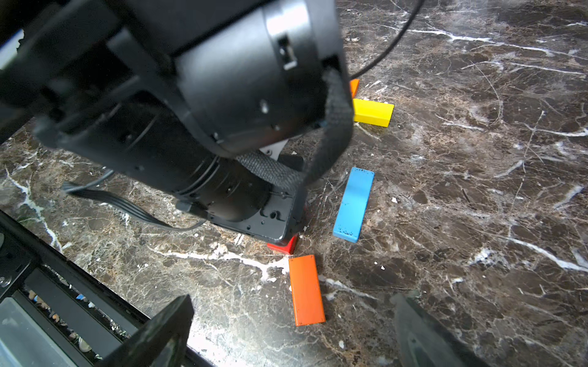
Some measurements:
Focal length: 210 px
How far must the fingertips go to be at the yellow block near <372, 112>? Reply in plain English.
It measures 11.2 inches.
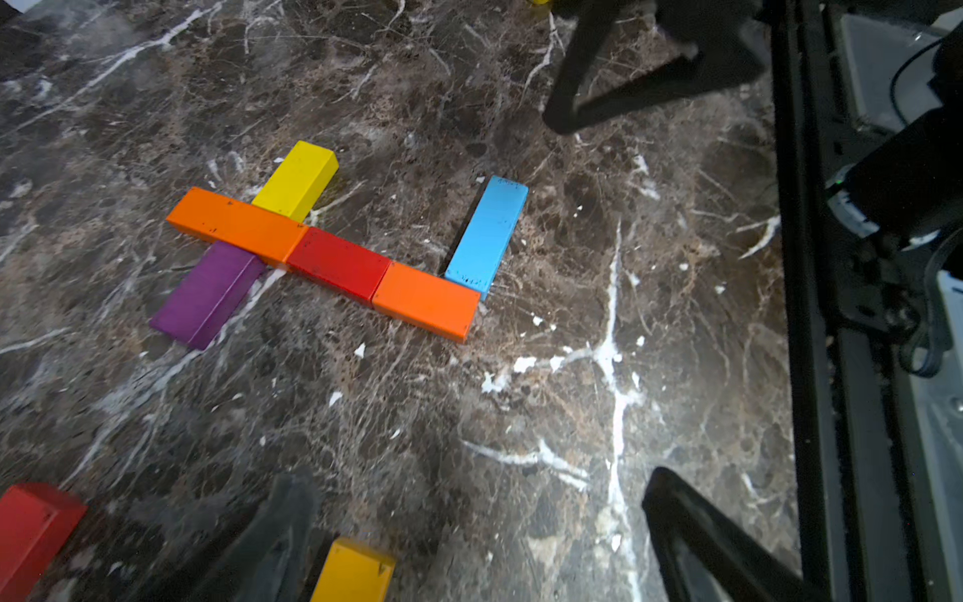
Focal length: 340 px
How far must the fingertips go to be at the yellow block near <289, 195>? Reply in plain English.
It measures 8.5 inches.
